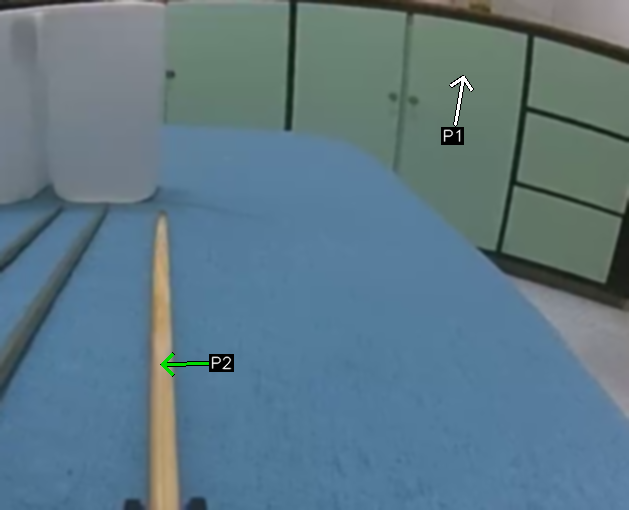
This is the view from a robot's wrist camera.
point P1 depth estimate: 166.4 cm.
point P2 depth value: 16.6 cm.
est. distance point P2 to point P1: 168.1 cm.
